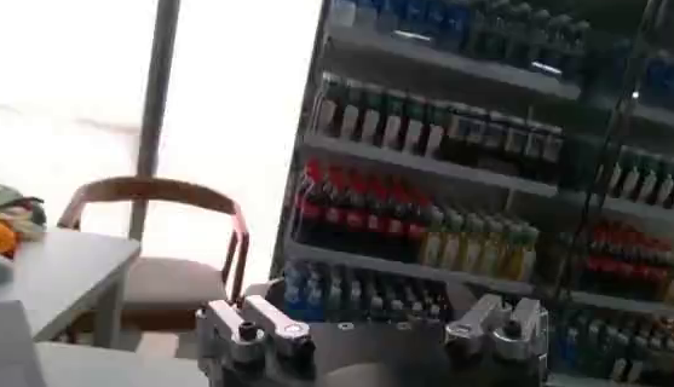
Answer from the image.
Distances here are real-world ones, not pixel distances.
Q1. Determine the distance from pixel (542, 201) to pixel (537, 294). No need to be exact. Don't use digits.
A1. Thirty-four centimetres

Q2. Need to know if pixel (185, 194) is further from the camera than pixel (529, 189).
A2. Yes

Q3. Which is farther out, pixel (542, 201) or pixel (488, 67)?
A3. Pixel (542, 201)

